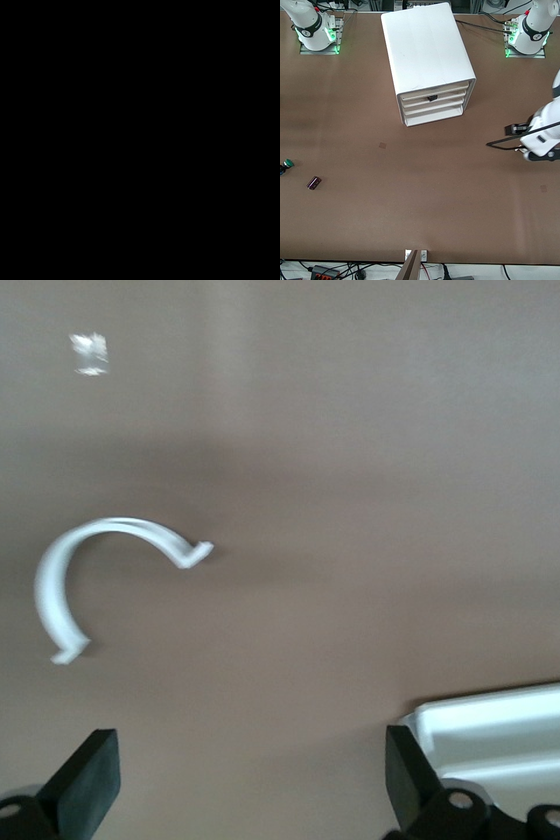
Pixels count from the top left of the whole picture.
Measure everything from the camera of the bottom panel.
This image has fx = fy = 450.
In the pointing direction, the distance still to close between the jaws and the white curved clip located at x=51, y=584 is 11.0 in.
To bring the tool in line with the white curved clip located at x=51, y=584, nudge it left.
